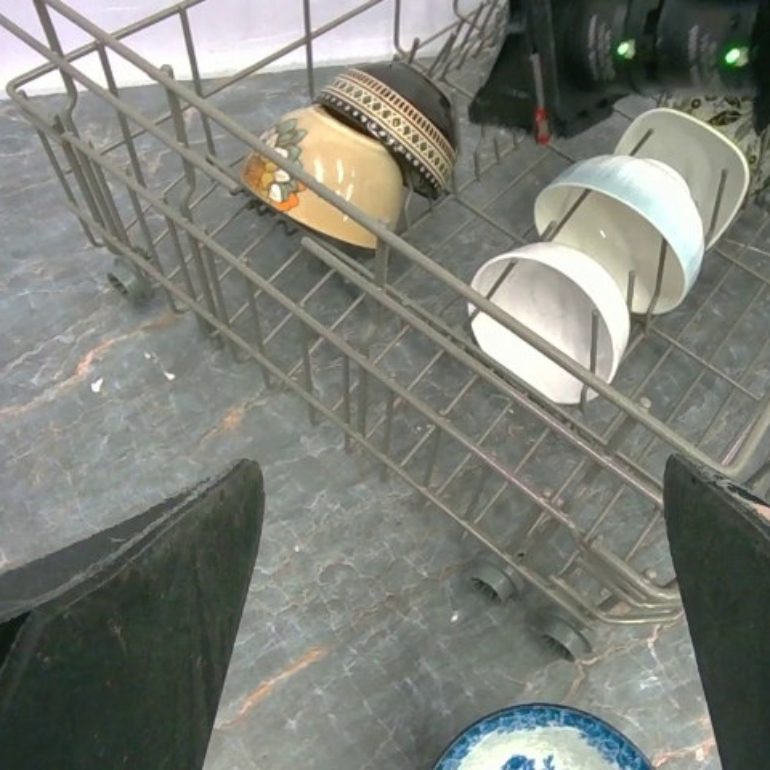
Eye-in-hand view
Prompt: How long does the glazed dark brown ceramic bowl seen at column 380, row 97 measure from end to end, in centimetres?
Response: End to end, the glazed dark brown ceramic bowl seen at column 380, row 97 spans about 9.4 cm.

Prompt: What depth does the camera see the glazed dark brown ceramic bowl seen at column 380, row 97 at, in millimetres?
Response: The glazed dark brown ceramic bowl seen at column 380, row 97 sits 459 mm from the camera.

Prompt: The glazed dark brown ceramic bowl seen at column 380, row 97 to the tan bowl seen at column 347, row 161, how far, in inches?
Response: The distance of the glazed dark brown ceramic bowl seen at column 380, row 97 from the tan bowl seen at column 347, row 161 is about 2.2 in.

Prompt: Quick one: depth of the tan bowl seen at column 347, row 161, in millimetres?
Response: Measured from the camera, the tan bowl seen at column 347, row 161 is 439 mm away.

